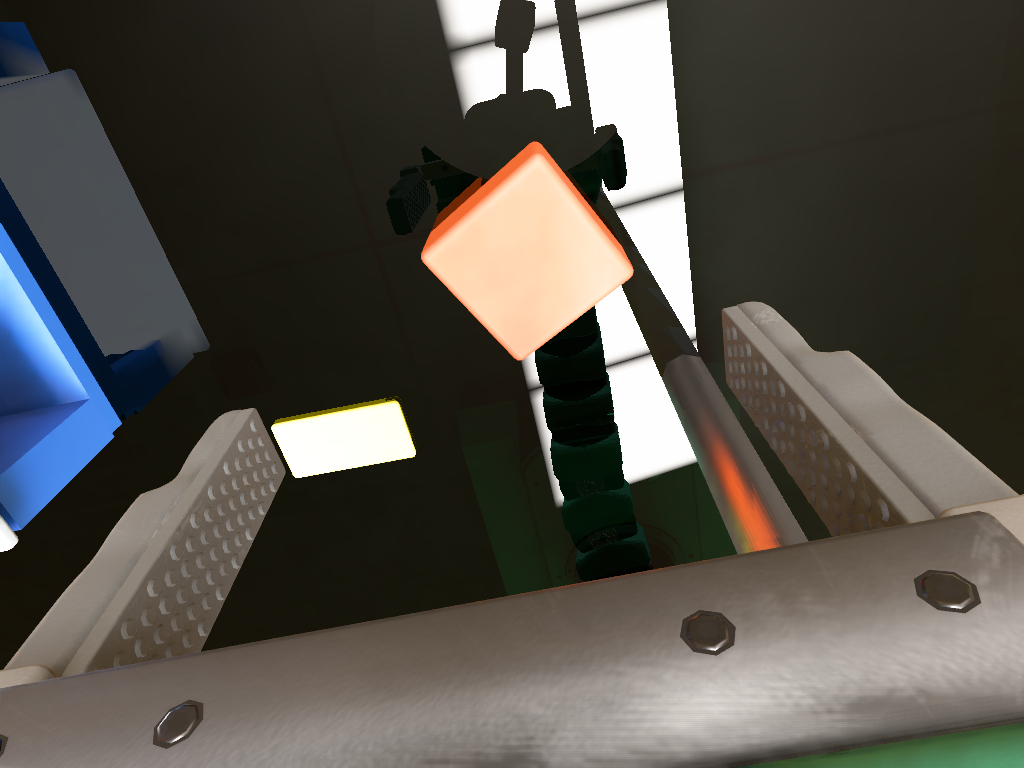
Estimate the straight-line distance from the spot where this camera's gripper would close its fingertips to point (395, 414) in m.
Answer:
0.137

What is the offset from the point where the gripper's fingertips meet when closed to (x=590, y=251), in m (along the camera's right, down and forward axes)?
(0.032, -0.048, 0.066)

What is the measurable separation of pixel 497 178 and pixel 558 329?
0.188 ft

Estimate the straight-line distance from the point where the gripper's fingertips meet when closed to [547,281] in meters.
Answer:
0.083

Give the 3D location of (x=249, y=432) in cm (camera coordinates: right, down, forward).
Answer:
(-6.1, 1.1, 14.7)

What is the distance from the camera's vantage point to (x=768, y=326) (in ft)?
0.425

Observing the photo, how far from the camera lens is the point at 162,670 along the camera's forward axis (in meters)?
0.067

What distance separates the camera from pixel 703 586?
0.200 feet

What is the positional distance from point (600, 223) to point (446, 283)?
5.9 cm

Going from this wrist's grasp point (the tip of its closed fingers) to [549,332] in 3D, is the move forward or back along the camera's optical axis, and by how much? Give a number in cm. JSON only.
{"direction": "forward", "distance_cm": 8.0}

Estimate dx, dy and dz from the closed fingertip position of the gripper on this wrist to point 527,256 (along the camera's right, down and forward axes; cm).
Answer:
(1.0, -4.7, 6.7)

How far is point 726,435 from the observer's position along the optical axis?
215mm

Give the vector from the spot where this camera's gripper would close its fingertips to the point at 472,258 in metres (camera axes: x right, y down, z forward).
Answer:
(-0.009, -0.046, 0.067)

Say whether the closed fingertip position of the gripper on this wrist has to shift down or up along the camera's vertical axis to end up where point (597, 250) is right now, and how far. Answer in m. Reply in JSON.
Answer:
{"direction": "up", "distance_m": 0.048}

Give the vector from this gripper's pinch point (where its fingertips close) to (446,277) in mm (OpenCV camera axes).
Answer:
(-18, -40, 70)

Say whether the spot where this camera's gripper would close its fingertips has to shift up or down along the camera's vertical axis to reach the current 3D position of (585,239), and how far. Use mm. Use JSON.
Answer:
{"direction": "up", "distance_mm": 52}

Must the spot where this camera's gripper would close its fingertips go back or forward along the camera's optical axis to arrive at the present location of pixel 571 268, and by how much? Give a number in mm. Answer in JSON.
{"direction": "forward", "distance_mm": 69}

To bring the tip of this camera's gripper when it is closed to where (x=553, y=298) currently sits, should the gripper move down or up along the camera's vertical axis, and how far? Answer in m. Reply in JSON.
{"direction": "up", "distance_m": 0.033}

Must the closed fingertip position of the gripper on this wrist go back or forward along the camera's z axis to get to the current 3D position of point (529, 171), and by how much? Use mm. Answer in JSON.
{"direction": "forward", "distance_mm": 53}

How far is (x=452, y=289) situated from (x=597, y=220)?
0.056 meters
